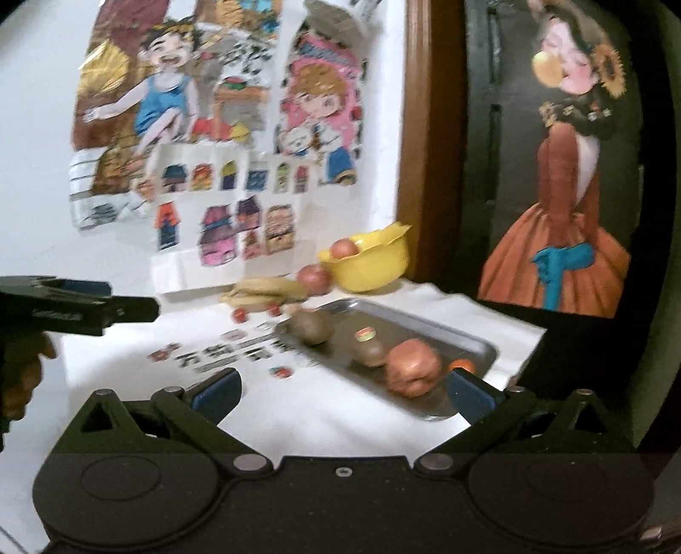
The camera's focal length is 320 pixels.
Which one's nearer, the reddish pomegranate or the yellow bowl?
reddish pomegranate
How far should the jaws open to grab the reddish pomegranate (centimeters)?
7
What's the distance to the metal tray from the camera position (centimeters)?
52
